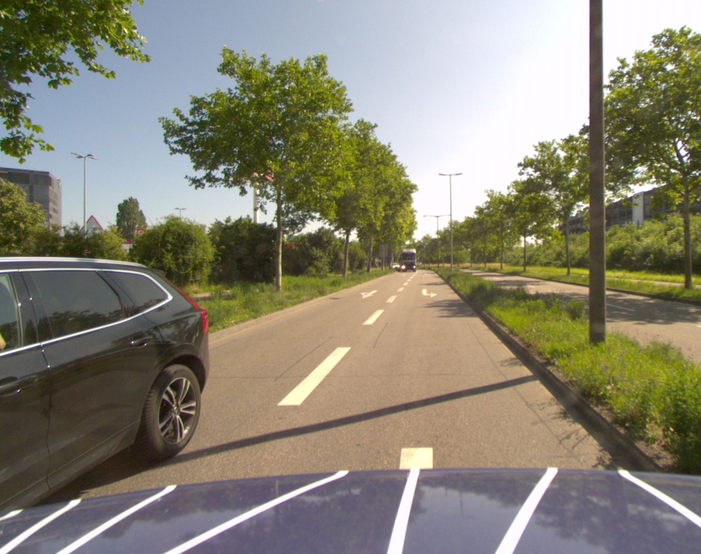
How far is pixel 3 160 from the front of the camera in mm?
7329

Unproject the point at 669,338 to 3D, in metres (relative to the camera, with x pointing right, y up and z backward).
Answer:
(6.92, -1.34, -7.80)

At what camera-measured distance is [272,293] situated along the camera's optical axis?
19088 mm

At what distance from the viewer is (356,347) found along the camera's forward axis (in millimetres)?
8330

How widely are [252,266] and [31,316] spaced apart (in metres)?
28.6

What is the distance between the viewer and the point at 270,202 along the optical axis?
60.7 ft

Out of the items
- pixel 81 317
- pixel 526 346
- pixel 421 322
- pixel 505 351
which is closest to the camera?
pixel 81 317

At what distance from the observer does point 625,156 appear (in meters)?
16.1

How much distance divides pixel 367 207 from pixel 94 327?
2836 centimetres

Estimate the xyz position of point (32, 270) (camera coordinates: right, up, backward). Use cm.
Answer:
(-1147, 26, -1722)

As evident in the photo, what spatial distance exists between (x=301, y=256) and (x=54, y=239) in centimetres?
2573

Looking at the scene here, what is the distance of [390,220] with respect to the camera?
140 feet

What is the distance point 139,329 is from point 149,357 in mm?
260

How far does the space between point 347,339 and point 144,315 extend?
5732 mm

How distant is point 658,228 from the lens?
1680 inches

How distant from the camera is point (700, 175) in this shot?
14.0m

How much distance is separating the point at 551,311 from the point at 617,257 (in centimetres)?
4443

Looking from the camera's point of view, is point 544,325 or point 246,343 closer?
point 544,325

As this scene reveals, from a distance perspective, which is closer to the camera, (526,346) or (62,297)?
(62,297)

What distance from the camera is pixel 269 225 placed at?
33.6 meters

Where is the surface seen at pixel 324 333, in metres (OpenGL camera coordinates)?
(-0.52, -1.36, -10.14)

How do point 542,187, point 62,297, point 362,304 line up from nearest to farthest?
point 62,297, point 362,304, point 542,187

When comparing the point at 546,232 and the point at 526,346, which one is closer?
the point at 526,346
